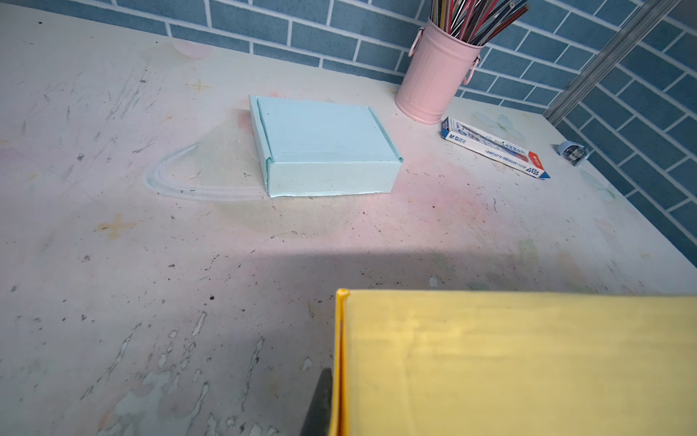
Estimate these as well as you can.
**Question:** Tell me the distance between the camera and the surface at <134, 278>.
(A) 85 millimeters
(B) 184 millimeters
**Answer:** B

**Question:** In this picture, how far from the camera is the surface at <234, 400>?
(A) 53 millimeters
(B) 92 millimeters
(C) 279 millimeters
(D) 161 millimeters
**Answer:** D

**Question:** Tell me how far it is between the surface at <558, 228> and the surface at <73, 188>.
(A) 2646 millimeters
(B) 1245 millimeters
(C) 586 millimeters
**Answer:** C

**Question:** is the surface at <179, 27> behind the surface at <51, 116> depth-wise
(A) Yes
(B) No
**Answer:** A

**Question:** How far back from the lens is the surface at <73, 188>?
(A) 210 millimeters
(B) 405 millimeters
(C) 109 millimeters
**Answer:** A

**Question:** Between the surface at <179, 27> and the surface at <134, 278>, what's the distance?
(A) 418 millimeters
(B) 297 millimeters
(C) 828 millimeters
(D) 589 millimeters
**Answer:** A

